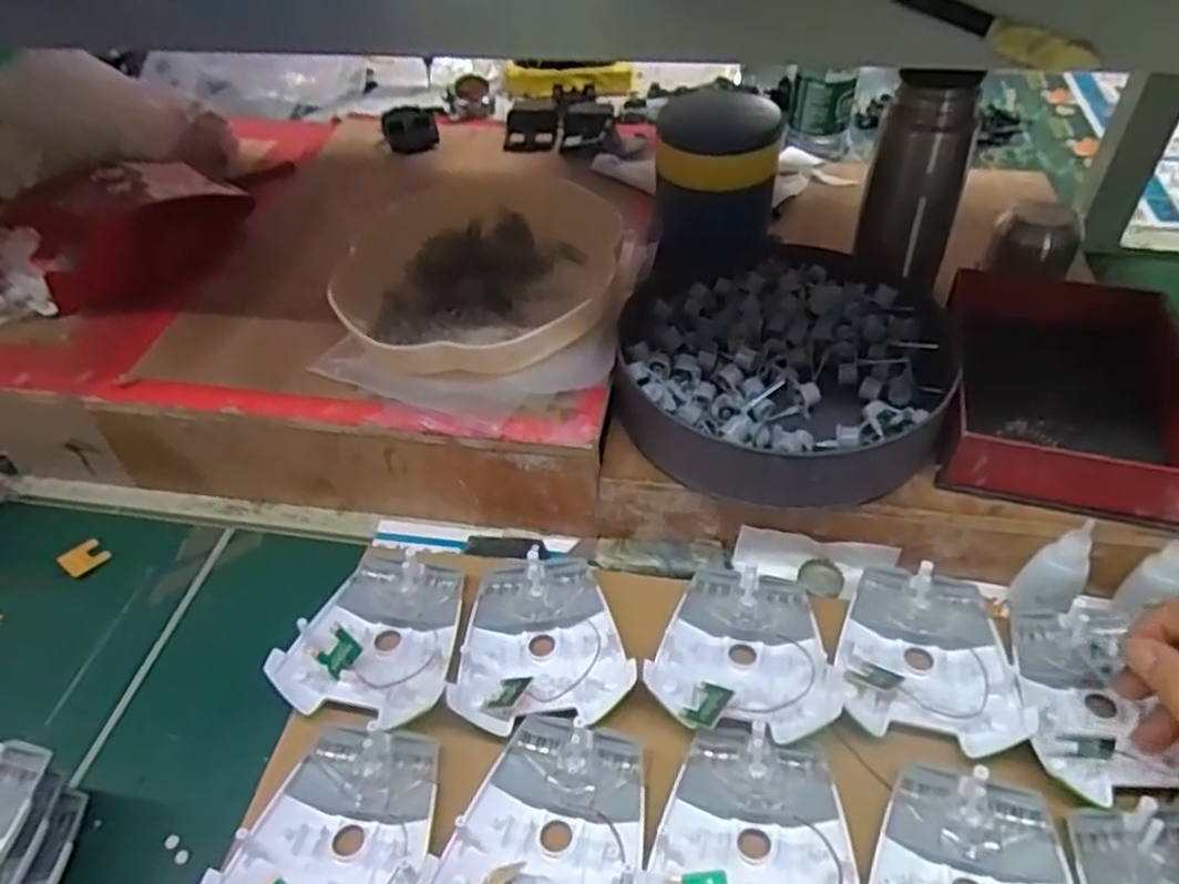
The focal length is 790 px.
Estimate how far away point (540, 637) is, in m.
0.457
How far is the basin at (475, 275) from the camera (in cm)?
56.7
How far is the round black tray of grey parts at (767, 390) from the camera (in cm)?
53.4
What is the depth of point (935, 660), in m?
0.440
